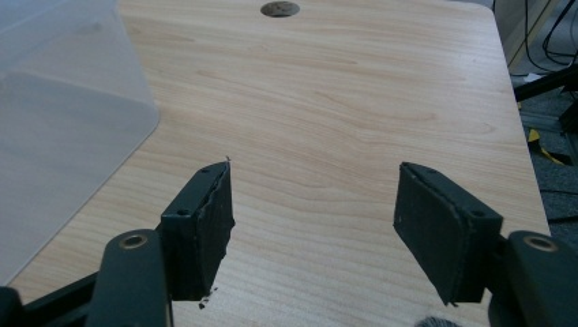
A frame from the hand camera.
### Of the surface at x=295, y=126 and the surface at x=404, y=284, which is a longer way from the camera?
The surface at x=295, y=126.

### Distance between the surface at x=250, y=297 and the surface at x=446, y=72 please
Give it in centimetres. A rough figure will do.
25cm.

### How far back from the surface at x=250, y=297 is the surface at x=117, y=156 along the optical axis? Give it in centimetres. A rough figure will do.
5cm.

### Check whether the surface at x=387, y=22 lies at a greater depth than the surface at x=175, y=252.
Yes.

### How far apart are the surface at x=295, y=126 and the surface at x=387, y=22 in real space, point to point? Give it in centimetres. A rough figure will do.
20cm.

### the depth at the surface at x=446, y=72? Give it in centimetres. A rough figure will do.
27cm.

